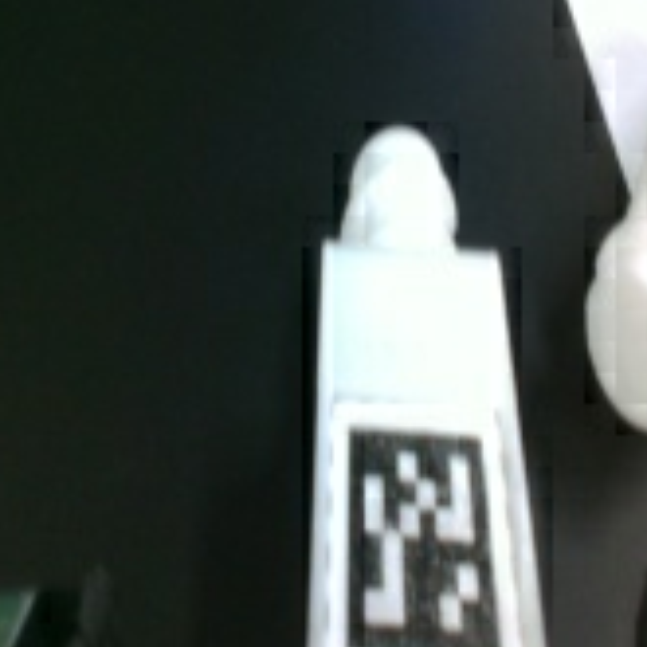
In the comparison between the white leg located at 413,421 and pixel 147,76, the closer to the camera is the white leg located at 413,421.
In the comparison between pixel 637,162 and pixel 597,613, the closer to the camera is pixel 597,613.
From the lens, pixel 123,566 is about 0.114 metres away.
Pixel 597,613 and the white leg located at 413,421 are 0.046 metres apart.
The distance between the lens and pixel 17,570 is 0.114 metres.
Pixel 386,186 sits 0.115 metres from the camera.
